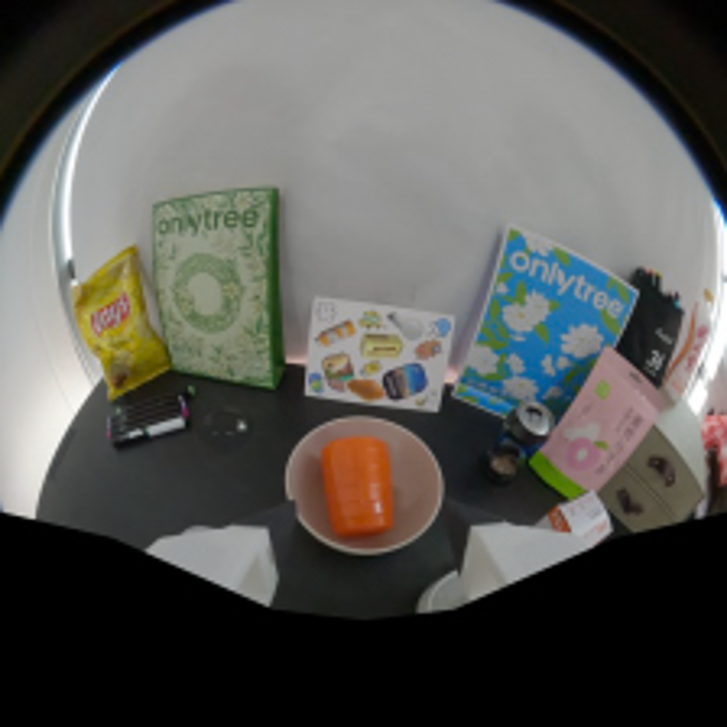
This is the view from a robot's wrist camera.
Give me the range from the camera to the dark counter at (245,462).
32.3 centimeters
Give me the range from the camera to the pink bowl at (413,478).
28.9 centimeters
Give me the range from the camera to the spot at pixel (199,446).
32.8 centimeters
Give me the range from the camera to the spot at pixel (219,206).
28.1 centimeters
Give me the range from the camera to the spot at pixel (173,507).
25.0 centimeters
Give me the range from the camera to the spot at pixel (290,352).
46.4 centimeters
